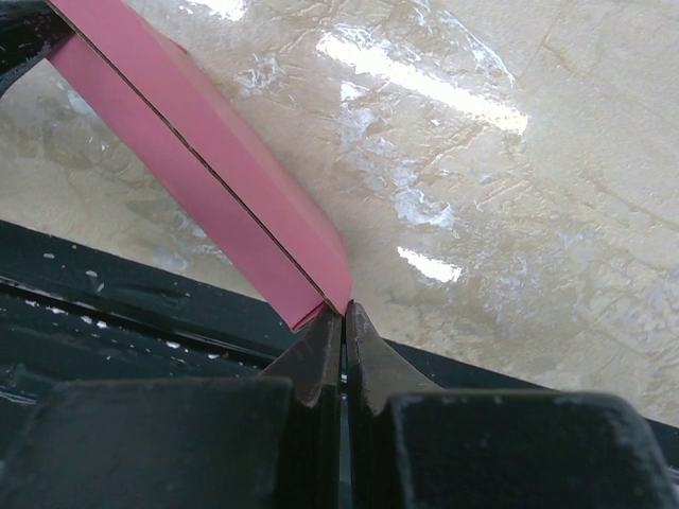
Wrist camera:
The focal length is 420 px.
Please find the distance between the red packet located at (140,82) and the gripper's fingertips.
9.6 cm
